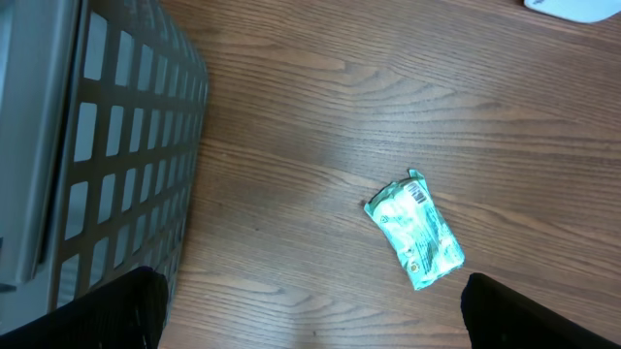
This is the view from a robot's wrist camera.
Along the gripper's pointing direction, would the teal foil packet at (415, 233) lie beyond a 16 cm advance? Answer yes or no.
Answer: yes
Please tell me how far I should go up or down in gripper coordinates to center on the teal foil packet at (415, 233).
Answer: 14.5 cm down
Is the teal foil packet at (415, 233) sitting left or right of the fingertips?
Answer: right
